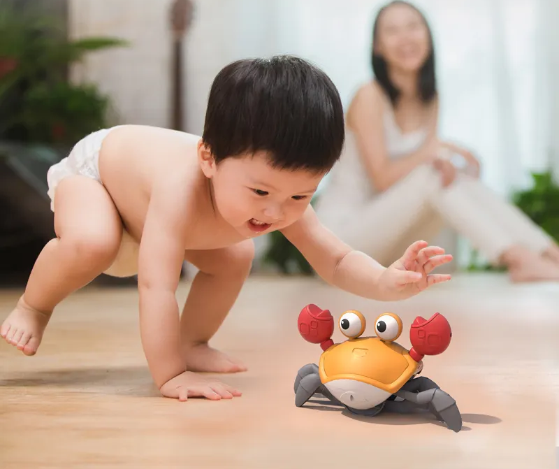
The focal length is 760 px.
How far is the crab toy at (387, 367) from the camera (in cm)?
93.7
